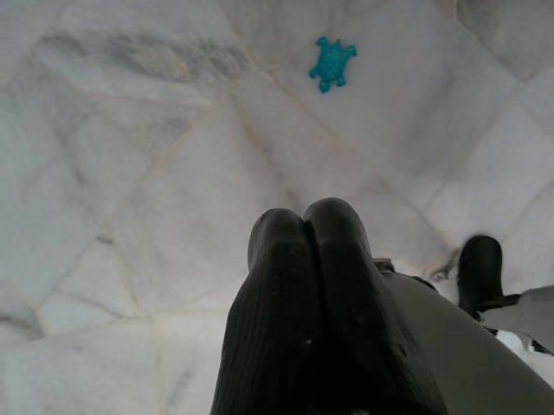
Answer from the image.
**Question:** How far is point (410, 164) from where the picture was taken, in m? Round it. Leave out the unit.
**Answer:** 0.61

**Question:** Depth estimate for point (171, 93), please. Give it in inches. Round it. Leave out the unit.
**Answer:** 25

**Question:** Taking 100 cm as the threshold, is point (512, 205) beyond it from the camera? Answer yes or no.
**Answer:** no

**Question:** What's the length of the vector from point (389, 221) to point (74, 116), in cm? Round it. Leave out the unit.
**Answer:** 60

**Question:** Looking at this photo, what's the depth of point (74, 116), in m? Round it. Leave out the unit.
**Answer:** 0.65

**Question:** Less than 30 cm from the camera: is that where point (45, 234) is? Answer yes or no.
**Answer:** no

